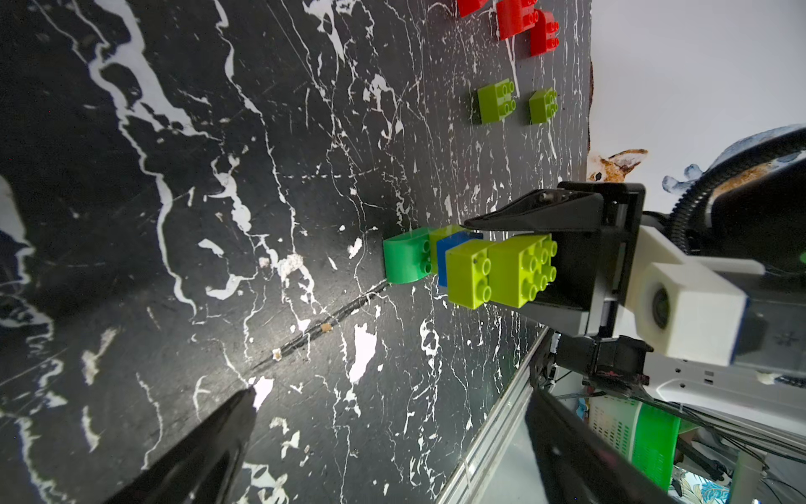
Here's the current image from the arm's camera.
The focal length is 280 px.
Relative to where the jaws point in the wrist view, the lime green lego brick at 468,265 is 0.7 cm up.
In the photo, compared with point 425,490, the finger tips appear higher.
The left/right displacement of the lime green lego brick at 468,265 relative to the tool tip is 4.2 cm to the right.
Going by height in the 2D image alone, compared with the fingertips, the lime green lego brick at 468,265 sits higher.
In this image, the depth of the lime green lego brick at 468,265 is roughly 15.9 cm.
